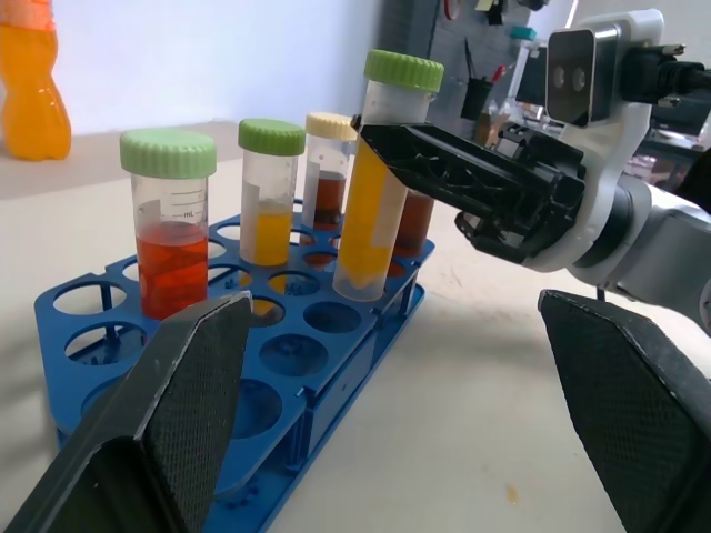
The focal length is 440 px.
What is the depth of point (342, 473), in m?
0.182
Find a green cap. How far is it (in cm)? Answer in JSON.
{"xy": [171, 154], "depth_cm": 15.5}
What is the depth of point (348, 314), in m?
0.220
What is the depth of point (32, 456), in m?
0.168
